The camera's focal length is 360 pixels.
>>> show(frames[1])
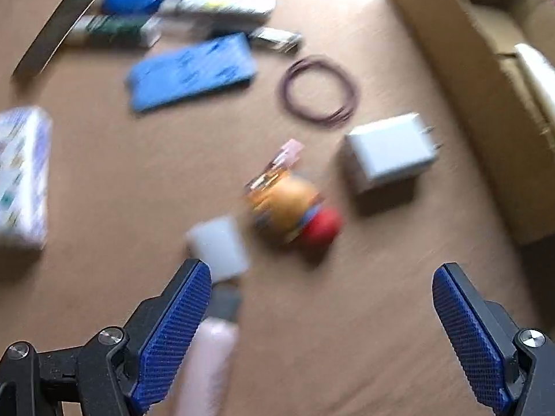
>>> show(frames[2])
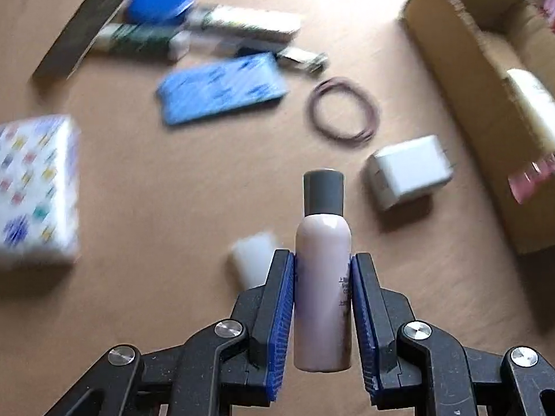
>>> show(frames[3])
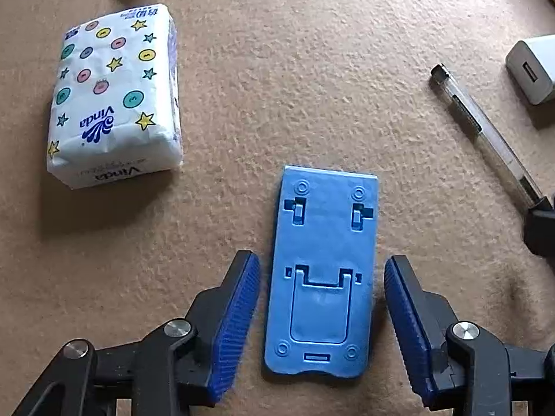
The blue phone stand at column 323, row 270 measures 0.037 m across.
